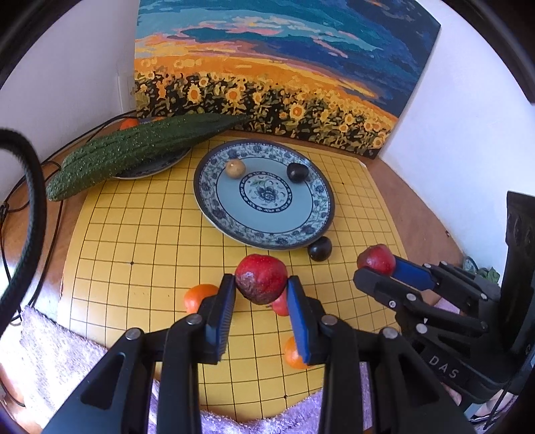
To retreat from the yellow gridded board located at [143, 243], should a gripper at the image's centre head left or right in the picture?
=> right
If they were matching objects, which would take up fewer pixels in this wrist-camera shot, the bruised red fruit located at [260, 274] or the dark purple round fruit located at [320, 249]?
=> the dark purple round fruit
